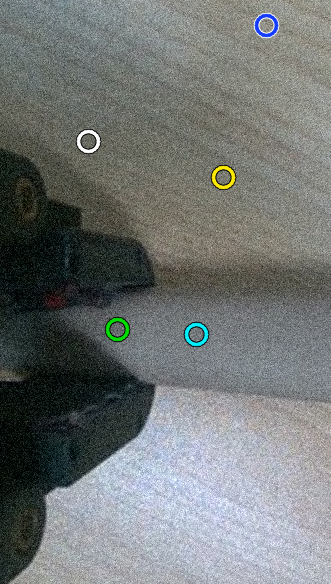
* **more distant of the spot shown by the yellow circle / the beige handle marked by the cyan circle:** The spot shown by the yellow circle
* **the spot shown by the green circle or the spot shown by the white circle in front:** The spot shown by the green circle
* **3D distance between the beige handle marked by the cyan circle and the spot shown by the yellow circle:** 4.1 centimeters
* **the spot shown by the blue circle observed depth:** 10.9 centimeters
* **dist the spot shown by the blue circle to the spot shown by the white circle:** 4.4 centimeters
